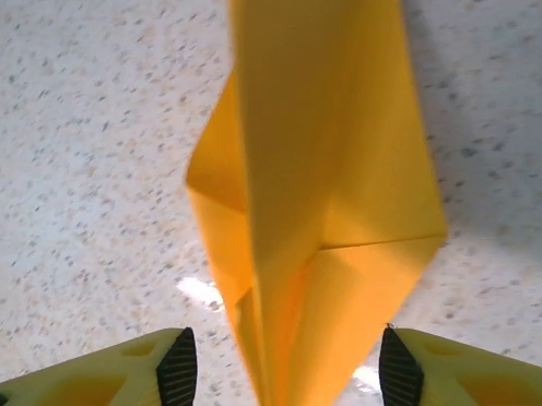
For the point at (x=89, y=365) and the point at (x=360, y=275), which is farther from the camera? The point at (x=360, y=275).
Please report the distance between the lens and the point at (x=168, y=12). ~198 mm.
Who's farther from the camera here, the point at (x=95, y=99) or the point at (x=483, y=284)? The point at (x=95, y=99).
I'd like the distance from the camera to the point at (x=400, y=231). ~148 mm.
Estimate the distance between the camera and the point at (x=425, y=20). ~155 mm.
